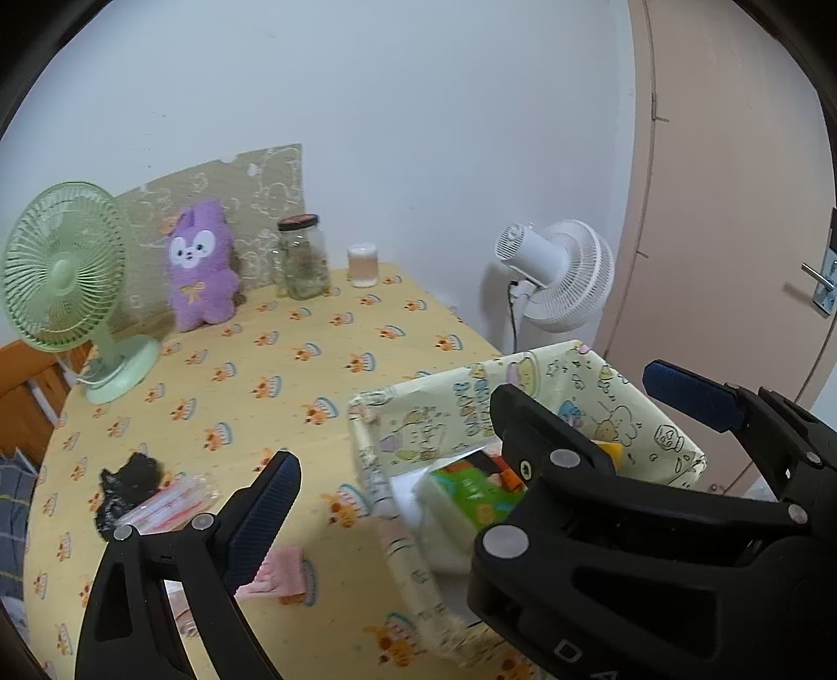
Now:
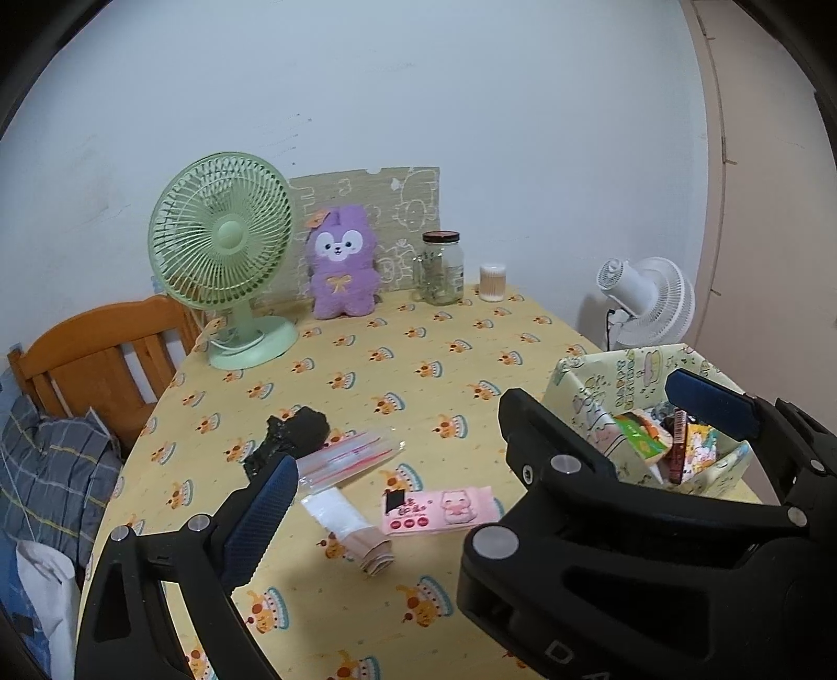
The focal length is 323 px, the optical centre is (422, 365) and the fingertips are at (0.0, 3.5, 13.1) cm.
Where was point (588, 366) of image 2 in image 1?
[402, 400]
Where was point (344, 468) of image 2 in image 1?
[159, 525]
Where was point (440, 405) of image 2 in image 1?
[267, 434]
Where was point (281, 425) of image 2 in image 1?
[111, 479]
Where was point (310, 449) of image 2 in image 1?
[142, 497]
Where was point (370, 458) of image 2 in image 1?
[182, 512]
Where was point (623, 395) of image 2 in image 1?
[477, 422]
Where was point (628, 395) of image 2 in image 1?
[486, 419]
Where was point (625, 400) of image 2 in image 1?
[482, 427]
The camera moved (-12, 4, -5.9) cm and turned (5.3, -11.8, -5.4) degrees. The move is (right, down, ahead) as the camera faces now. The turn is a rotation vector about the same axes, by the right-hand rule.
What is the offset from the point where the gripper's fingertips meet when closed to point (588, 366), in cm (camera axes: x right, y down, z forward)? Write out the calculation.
Match in image 1: (402, 400)
Lens distortion: too large to triangulate
Estimated depth ≈ 25.7 cm
Right of the camera ≈ 14.6 cm
Down from the camera ≈ 0.1 cm
Offset = (right, down, depth) - fingertips = (14.6, 0.1, 25.7) - (0.0, 3.5, 13.1) = (14.6, -3.4, 12.6) cm
Between the fingers? no
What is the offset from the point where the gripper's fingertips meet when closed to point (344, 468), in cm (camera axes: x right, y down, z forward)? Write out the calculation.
Match in image 1: (159, 525)
Lens distortion: too large to triangulate
Estimated depth ≈ 25.6 cm
Right of the camera ≈ -6.5 cm
Down from the camera ≈ 8.6 cm
Offset = (right, down, depth) - fingertips = (-6.5, 8.6, 25.6) - (0.0, 3.5, 13.1) = (-6.5, 5.1, 12.5) cm
Between the fingers? no
